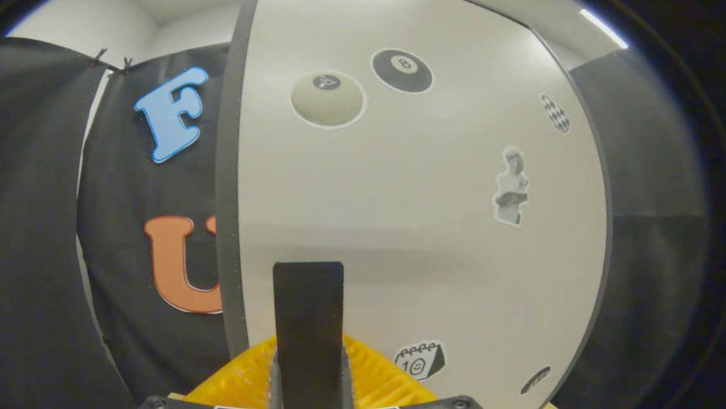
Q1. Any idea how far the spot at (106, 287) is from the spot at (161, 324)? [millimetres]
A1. around 278 millimeters

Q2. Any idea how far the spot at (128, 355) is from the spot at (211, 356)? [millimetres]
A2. around 369 millimeters

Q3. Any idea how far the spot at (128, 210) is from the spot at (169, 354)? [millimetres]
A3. around 581 millimeters

